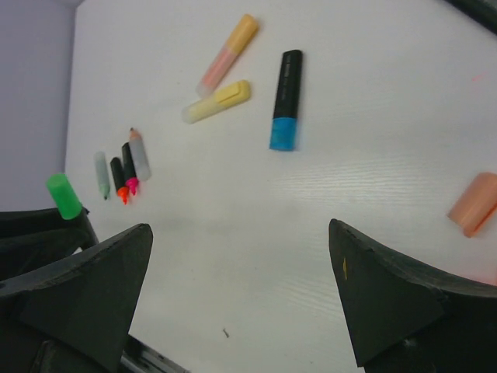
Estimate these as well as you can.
At full length, the blue-capped black marker near (283,130) measures close to 0.10 m.
For the blue-capped black marker near (283,130), the width is 0.02 m.
Checking the green pen cap near (70,206) against the blue-capped black marker near (283,130), the farther from the camera turns out to be the blue-capped black marker.
In real life, the green pen cap near (70,206) is about 0.04 m long.
